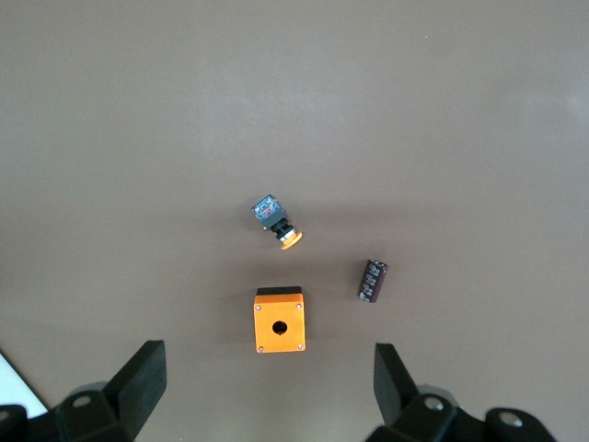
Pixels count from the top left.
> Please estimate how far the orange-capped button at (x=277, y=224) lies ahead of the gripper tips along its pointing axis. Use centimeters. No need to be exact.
36 cm
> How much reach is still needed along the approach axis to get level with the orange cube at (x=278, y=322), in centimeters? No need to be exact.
36 cm
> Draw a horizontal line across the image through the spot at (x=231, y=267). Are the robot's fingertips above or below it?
below
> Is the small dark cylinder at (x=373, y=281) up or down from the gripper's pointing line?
down
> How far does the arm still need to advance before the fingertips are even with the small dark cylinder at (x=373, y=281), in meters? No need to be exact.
0.37 m
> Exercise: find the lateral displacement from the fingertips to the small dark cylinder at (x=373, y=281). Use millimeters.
130 mm to the right
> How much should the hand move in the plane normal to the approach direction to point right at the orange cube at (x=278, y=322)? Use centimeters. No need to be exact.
1 cm to the left and 13 cm down
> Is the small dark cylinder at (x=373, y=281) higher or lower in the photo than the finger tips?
higher
